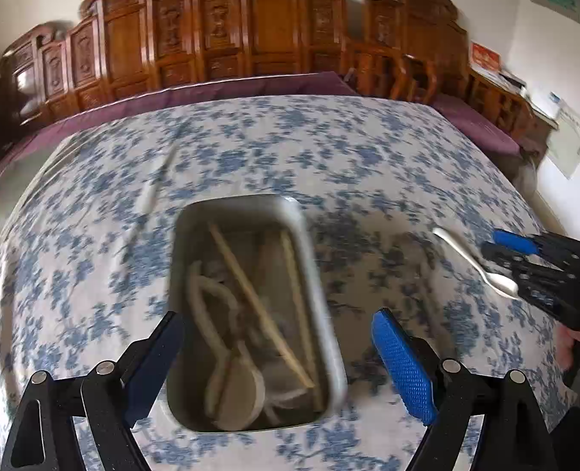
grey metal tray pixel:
x=232, y=202
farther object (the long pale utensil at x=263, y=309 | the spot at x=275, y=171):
The spot at x=275, y=171.
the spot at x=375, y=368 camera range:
207 mm.
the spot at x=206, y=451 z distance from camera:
152 mm.
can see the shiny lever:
False.
